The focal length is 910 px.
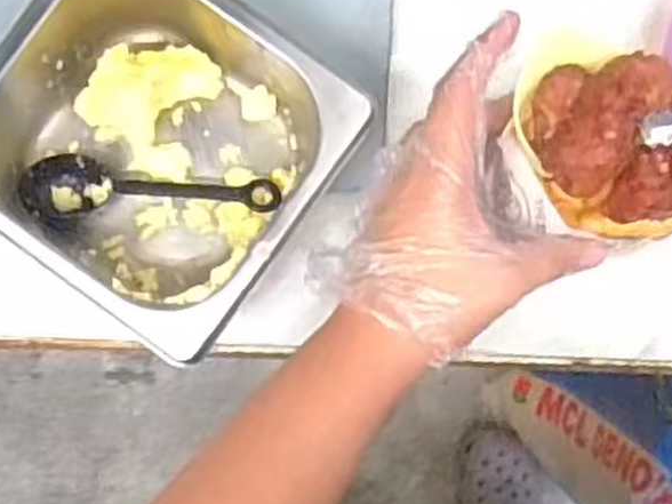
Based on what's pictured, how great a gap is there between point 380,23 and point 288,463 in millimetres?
272

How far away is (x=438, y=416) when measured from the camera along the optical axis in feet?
4.152

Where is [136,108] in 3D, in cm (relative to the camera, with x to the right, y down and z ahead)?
(-10.8, -7.7, 48.2)

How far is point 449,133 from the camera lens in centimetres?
39.7

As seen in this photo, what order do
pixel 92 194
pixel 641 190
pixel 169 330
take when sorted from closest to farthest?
1. pixel 641 190
2. pixel 169 330
3. pixel 92 194

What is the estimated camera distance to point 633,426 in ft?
3.097

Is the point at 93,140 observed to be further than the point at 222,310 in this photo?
Yes

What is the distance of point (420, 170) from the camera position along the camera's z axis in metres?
0.396

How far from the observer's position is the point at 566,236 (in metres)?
0.416

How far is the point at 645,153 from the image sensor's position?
0.377 m

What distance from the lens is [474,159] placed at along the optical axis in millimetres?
397

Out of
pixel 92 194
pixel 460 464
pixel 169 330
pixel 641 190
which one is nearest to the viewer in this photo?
pixel 641 190

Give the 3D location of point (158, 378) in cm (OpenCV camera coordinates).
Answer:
(-24.9, 17.7, 123.7)

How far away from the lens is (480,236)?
1.302ft

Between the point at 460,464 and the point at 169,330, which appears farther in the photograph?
the point at 460,464

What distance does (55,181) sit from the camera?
495 mm

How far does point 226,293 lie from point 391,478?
0.857m

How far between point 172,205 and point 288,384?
0.579 feet

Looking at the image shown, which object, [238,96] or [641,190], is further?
[238,96]

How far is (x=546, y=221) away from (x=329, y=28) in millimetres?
179

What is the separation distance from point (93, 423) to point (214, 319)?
0.865 meters

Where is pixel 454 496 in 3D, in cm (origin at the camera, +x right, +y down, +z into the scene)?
(15.6, 33.1, 122.9)
